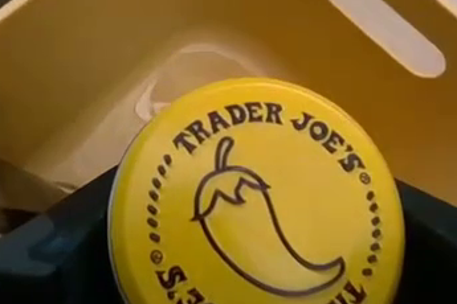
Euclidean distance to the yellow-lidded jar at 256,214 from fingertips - 43 millimeters
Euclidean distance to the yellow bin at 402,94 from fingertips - 70 millimeters
